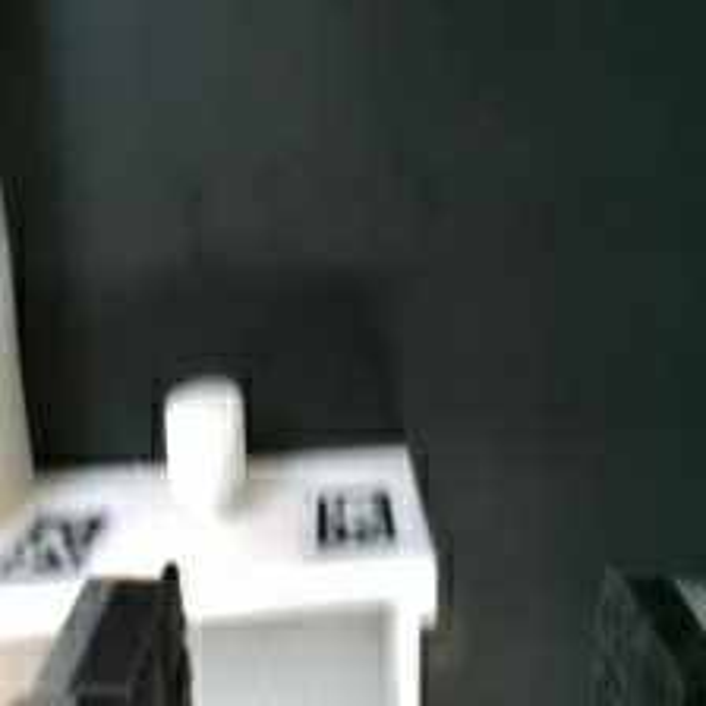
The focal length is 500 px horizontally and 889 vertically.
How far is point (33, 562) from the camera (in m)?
0.118
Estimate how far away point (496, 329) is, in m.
0.152
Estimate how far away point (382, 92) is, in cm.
14.0
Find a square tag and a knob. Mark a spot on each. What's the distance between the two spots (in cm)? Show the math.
Square tag: pixel (354, 518), depth ≈ 12.9 cm
Knob: pixel (203, 442), depth ≈ 12.3 cm
Gap across the image ≈ 3.9 cm
Depth gap = 12.9 - 12.3 = 0.6 cm
Straight-line distance = sqrt(gap across the image^2 + depth gap^2) = sqrt(3.9^2 + 0.6^2) = 3.9 cm
